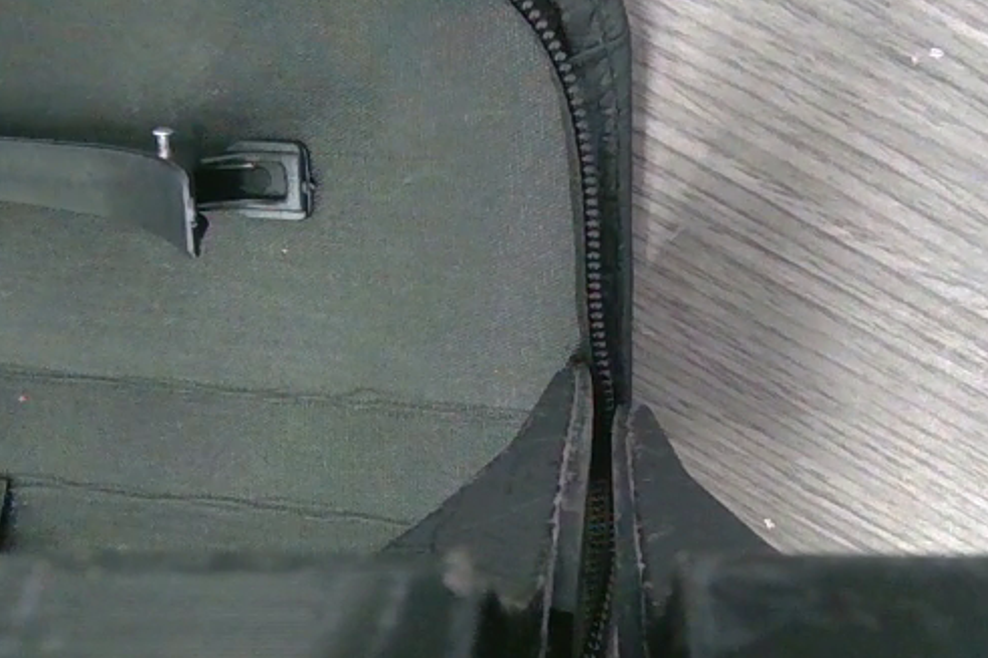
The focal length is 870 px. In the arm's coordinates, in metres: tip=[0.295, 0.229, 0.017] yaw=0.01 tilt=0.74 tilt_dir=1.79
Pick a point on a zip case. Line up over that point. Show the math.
Zip case: pixel (200, 125)
Where the gripper would land: (608, 412)
Gap right in the image ≈ -0.072 m
Gap up in the image ≈ 0.049 m
Image right, in the arm's axes = (cos(yaw), sin(yaw)) = (cos(0.01), sin(0.01)) = (1.000, 0.010)
Image up, in the arm's axes = (-sin(yaw), cos(yaw)) = (-0.010, 1.000)
Move = gap right × image right + gap up × image up = -0.072 × (1.000, 0.010) + 0.049 × (-0.010, 1.000) = (-0.072, 0.048) m
New position = tip + move = (0.295, 0.229) + (-0.072, 0.048) = (0.223, 0.277) m
Distance to move = √((-0.072)² + 0.048²) = 0.087 m
Lined up to begin with (within 0.02 m)? 0.087 ≥ 0.02, so no
